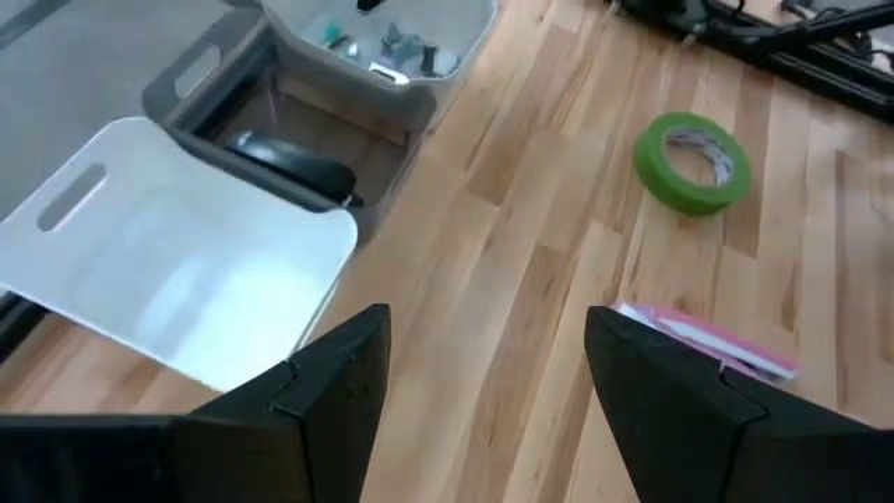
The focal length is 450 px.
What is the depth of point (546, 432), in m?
0.360
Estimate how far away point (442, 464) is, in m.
0.338
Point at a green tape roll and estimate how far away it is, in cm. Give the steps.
Position in the image: (680, 127)
Edge pixels: (651, 124), (730, 203)
Apparent size = sqrt((730 - 651)**2 + (203 - 124)**2) = 112 px
Real size ~ 11.8 cm
Depth = focal length * real size / apparent size = 450 * 11.8 / 112 = 47.4 cm
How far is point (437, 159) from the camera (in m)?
0.454
